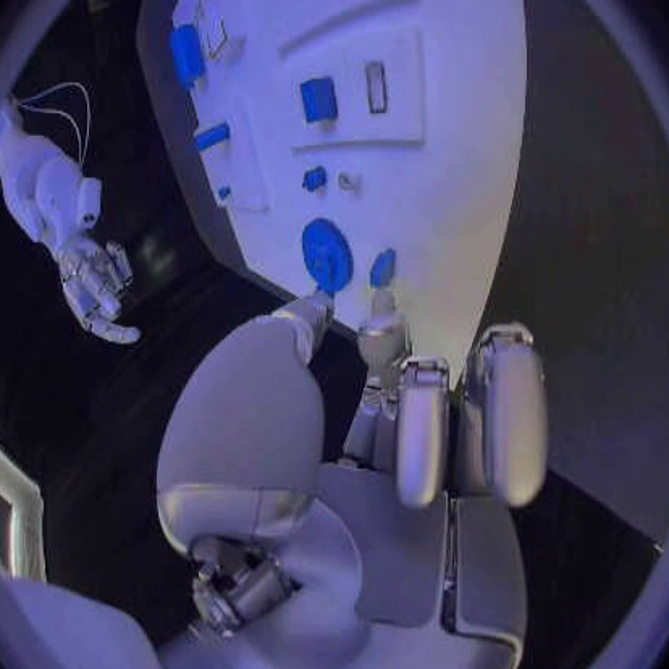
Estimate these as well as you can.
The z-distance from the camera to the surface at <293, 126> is 0.151 m.
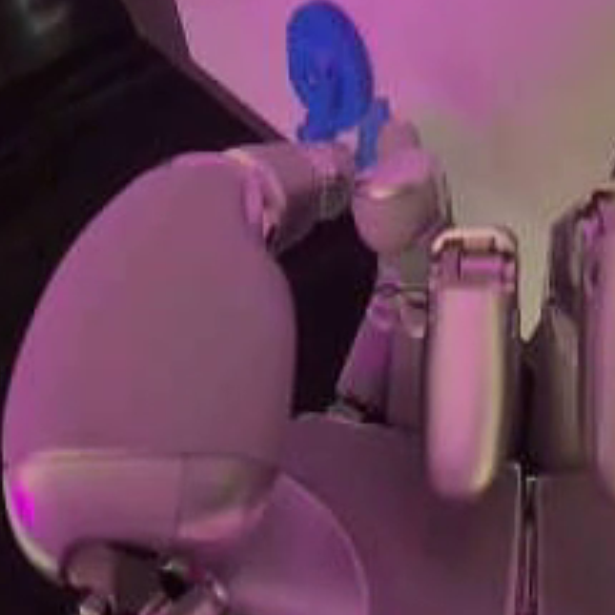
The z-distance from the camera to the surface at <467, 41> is 0.129 m.
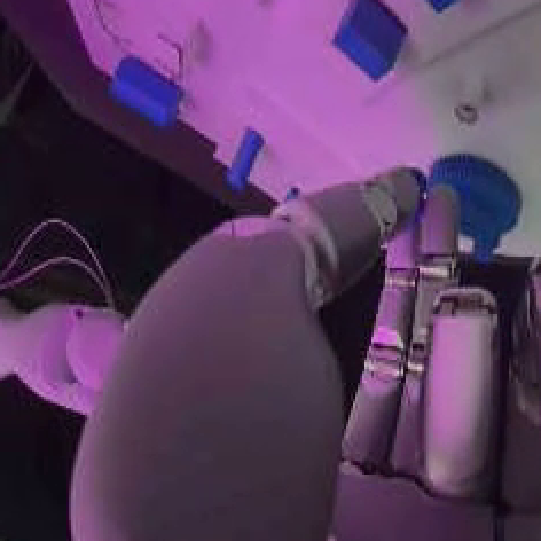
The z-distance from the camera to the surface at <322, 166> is 0.246 m.
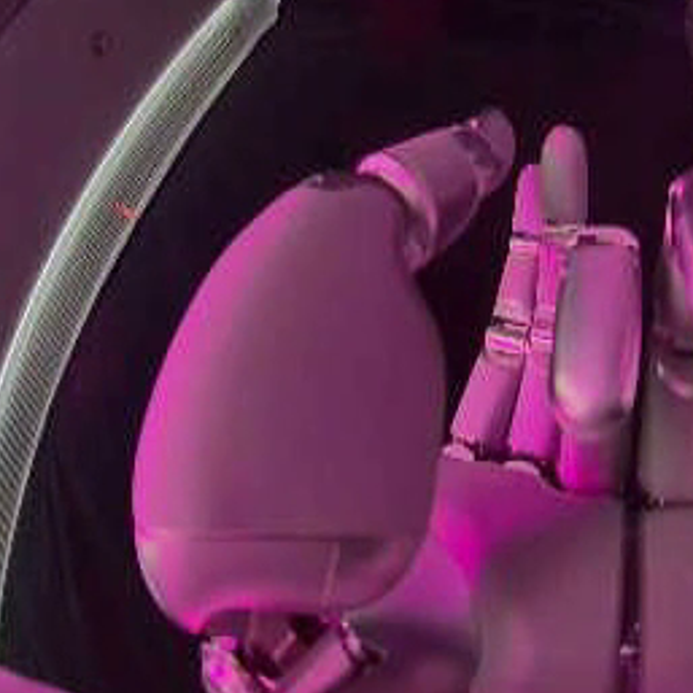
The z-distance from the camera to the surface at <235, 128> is 1.494 m.
